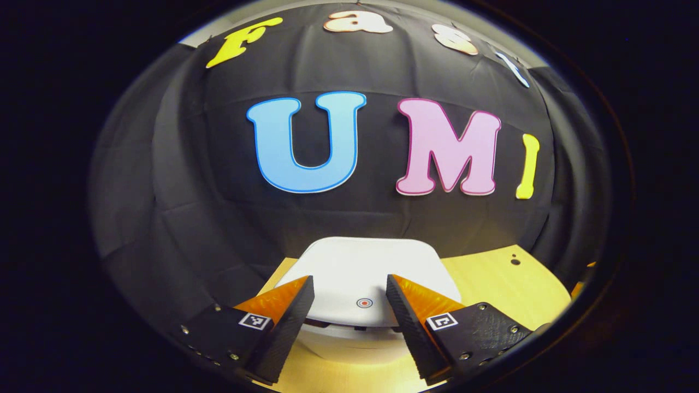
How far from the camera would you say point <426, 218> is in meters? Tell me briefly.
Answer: 0.520 m, roughly.
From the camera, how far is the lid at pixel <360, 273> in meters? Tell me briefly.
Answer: 0.208 m from the camera.
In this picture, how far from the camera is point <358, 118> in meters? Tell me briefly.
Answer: 0.411 m from the camera.
